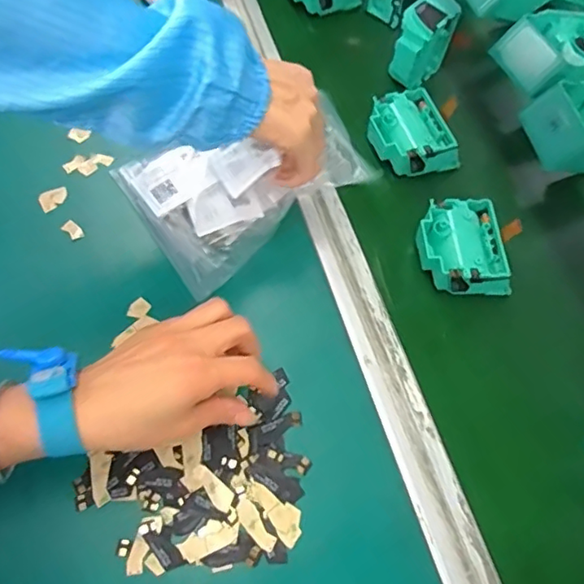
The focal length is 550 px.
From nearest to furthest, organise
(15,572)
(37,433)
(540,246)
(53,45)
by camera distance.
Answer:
(53,45) → (37,433) → (15,572) → (540,246)

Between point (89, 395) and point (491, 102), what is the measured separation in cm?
51.4

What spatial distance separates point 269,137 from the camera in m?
0.386

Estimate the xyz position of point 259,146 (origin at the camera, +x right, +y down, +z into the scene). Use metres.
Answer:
(-0.026, -0.118, 0.444)

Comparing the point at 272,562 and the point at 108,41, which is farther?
the point at 272,562

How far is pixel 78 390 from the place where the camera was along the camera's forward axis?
0.320 metres

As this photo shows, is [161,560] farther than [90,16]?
Yes

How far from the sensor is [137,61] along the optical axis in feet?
0.976

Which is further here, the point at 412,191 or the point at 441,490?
the point at 412,191

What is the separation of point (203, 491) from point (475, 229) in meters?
0.297

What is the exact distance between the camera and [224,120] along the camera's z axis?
357 mm

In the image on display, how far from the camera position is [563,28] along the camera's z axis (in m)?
0.602

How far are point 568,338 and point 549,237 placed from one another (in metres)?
0.100

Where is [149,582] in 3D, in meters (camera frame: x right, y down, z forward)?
(-0.092, 0.188, 0.356)

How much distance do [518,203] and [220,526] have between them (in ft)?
1.288

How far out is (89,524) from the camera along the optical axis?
0.370 m

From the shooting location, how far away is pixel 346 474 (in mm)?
393

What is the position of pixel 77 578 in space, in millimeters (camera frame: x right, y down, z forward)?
(-139, 186, 356)

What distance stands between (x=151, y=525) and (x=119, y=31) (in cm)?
30.8

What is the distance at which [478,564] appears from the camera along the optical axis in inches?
14.69

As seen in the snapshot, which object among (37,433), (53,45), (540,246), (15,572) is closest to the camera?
(53,45)

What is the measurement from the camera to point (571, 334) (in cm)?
47.2

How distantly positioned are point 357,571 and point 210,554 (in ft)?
0.323
